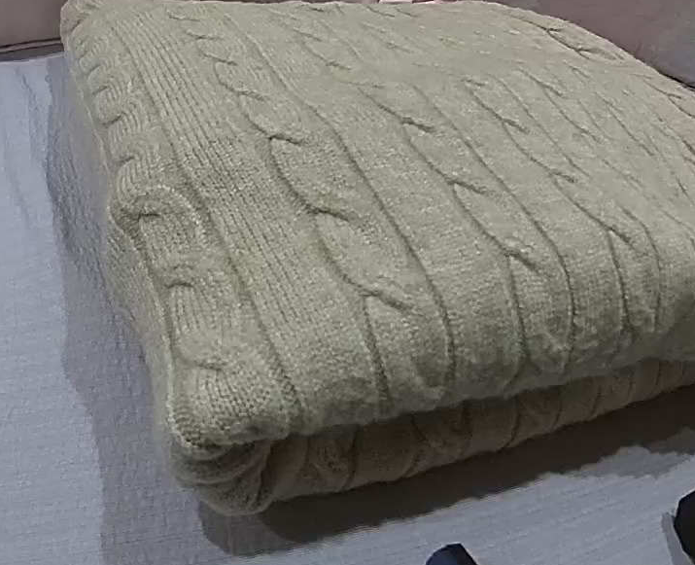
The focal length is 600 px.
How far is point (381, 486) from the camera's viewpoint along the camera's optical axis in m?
0.12

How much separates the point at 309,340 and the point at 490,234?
42mm

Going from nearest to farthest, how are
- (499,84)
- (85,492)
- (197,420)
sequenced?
(197,420), (85,492), (499,84)

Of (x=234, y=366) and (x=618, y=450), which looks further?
(x=618, y=450)

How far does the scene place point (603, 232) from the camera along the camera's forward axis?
0.12m

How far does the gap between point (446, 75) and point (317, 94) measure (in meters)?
0.05

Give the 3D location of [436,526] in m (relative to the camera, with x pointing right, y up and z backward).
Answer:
(0.021, -0.049, -0.118)

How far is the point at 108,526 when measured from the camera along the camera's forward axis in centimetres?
9.9

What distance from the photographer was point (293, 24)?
0.580 ft

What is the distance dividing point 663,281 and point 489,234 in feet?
0.15

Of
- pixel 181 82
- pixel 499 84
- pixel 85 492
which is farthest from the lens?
pixel 499 84

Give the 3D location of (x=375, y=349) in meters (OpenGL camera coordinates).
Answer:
(0.004, -0.010, -0.088)

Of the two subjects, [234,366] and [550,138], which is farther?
[550,138]

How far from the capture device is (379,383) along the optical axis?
0.09 metres

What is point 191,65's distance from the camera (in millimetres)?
141

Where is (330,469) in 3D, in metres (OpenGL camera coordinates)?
(-0.002, -0.033, -0.105)

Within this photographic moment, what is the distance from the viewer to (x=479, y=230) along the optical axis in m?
0.11

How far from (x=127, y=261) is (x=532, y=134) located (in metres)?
0.10

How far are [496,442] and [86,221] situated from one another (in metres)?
0.12

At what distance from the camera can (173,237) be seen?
0.10 metres

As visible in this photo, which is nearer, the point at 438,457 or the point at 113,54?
the point at 438,457

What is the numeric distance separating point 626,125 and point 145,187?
0.15m

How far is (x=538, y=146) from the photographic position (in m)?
0.14
